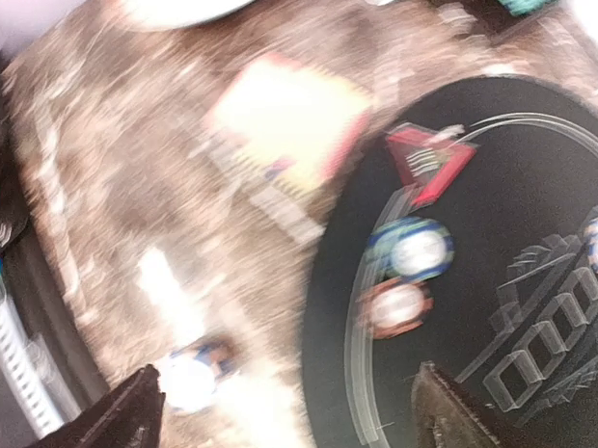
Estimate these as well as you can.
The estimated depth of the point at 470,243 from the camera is 23.6 cm.
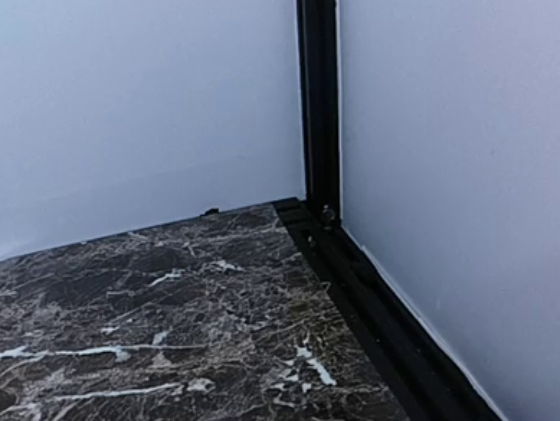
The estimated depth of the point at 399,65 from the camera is 34.0 cm.
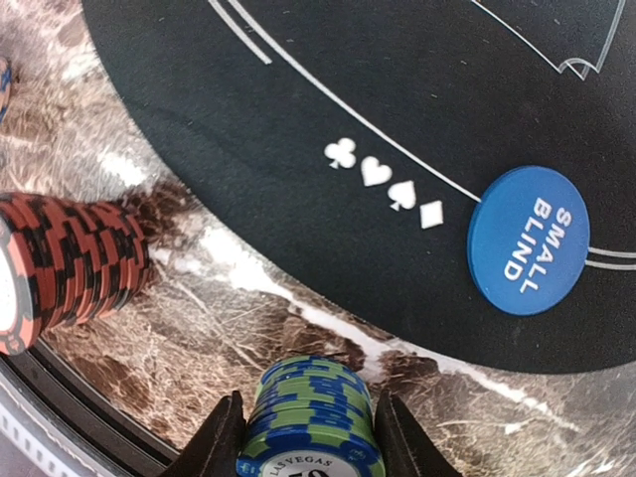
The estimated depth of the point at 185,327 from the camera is 11.4 cm.
